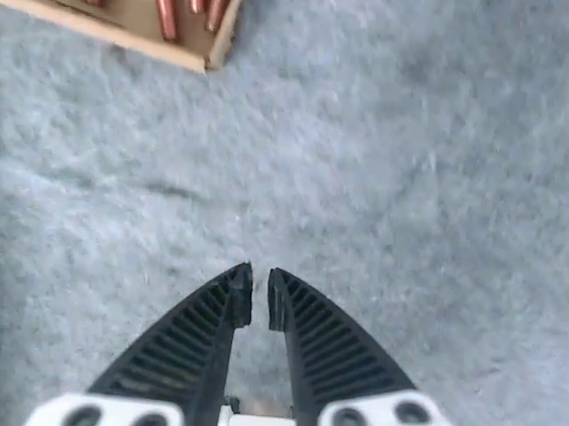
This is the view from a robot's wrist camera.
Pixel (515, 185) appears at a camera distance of 22.9 cm.
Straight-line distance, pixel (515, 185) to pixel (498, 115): 4.1 cm.
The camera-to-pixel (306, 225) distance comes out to 23.9 cm.
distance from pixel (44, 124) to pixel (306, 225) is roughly 15.9 cm
